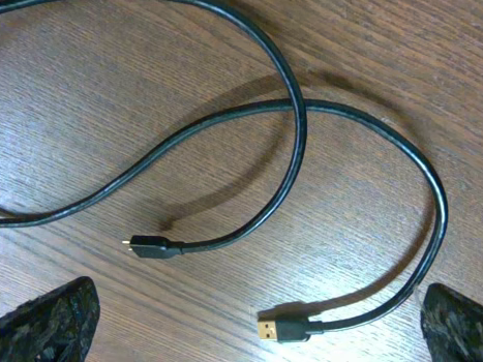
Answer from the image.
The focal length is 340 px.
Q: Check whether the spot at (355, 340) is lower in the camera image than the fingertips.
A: yes
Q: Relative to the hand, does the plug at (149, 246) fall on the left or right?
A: left
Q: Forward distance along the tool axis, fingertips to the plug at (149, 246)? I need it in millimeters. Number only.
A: 77
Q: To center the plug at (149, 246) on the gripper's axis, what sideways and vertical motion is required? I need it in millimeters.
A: left 62 / down 40
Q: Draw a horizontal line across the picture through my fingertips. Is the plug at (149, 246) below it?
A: no
